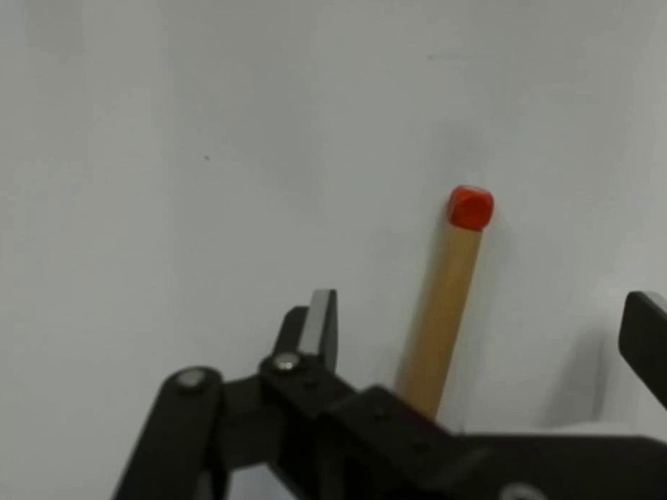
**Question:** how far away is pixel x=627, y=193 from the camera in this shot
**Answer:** Approximately 0.152m.

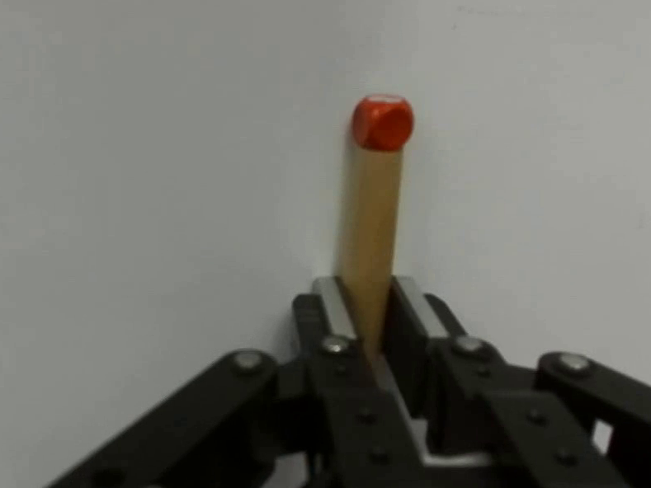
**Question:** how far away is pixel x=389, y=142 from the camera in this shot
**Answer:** Approximately 0.148m.

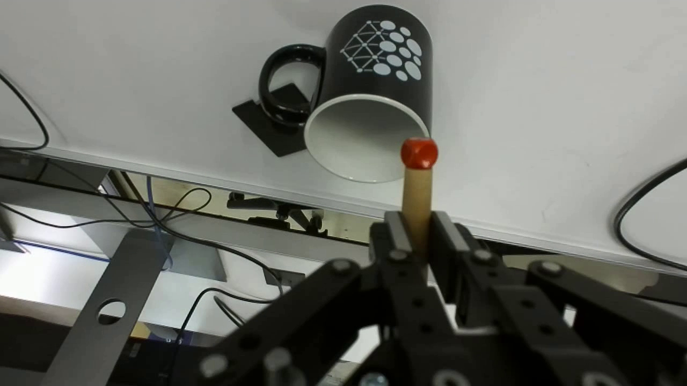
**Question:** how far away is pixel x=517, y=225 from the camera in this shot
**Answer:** Approximately 0.466m.

